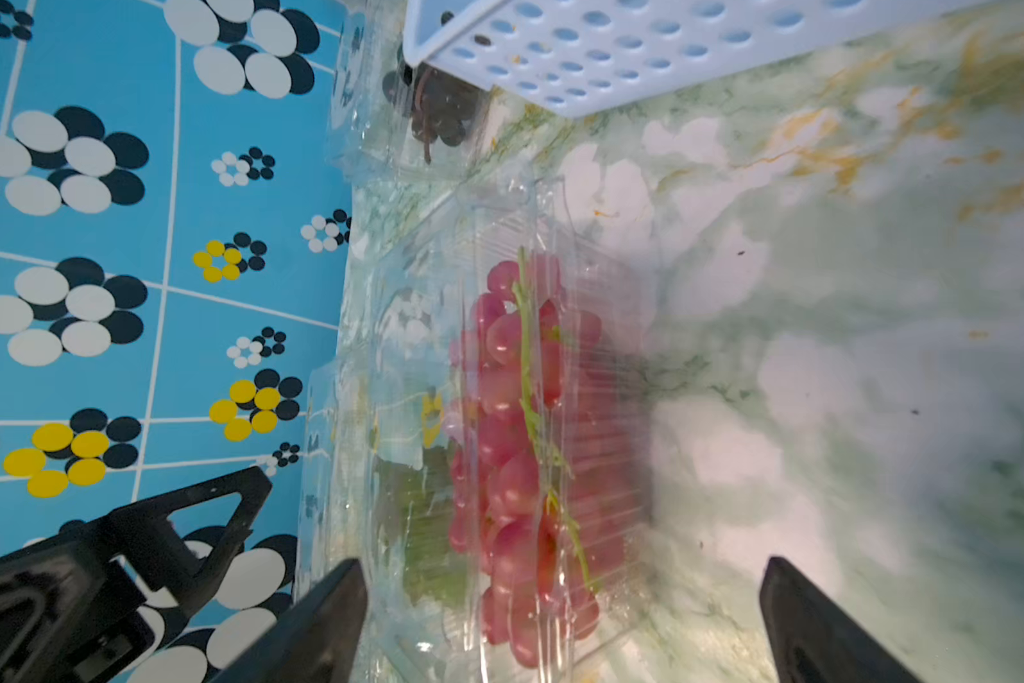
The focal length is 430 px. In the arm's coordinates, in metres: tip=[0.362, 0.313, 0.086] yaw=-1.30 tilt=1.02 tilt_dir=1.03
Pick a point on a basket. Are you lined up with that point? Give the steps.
Basket: at (589, 36)
Spot straight below the gripper: (721, 533)
Offset right in the image: about -0.004 m
Offset up in the image: about 0.147 m
Image right, in the arm's axes = (cos(yaw), sin(yaw)) = (cos(-1.30), sin(-1.30)) = (0.267, -0.964)
Image up, in the arm's axes = (-sin(yaw), cos(yaw)) = (0.964, 0.267)
Move = offset right * image right + offset up * image up = -0.004 * (0.267, -0.964) + 0.147 * (0.964, 0.267) = (0.141, 0.043) m
Goal = tip + move = (0.362, 0.313) + (0.141, 0.043) = (0.503, 0.356) m
Length of the move = sqrt(0.141^2 + 0.043^2) = 0.147 m
Lined up (within 0.02 m)? 0.147 >= 0.02, so no
